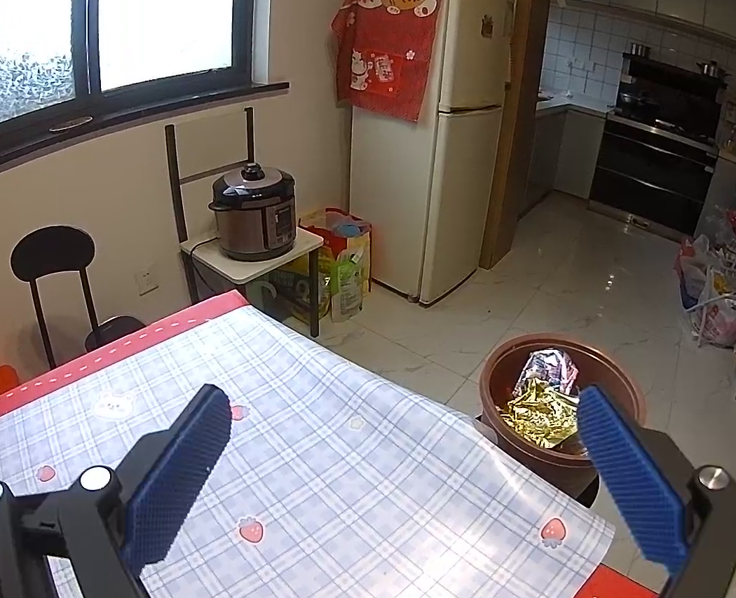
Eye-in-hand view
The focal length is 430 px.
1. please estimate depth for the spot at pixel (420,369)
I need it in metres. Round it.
approximately 1.61 metres
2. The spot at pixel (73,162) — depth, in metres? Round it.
approximately 1.04 metres
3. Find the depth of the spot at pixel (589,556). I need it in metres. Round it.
approximately 0.32 metres
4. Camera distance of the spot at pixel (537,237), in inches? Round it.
approximately 102 inches
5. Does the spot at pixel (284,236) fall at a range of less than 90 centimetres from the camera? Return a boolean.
false
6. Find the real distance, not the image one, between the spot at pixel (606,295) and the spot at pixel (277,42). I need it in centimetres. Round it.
approximately 201 centimetres
